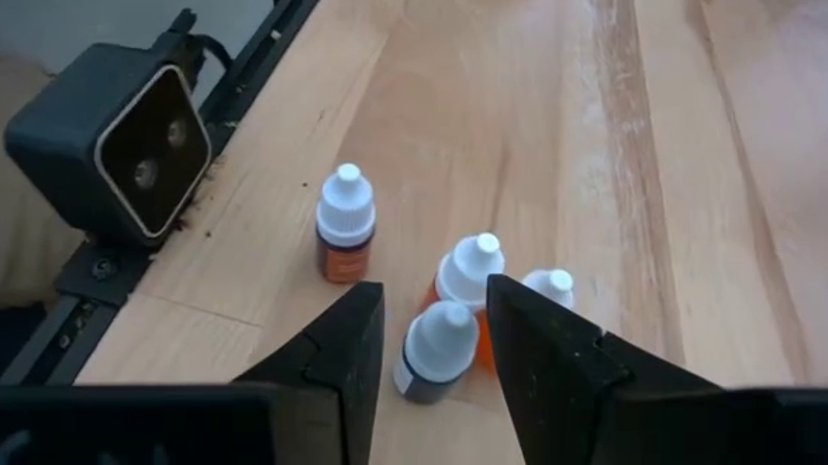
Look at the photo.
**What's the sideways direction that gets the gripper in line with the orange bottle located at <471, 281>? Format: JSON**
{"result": "right"}

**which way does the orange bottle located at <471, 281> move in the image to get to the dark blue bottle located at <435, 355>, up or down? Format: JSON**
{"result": "down"}

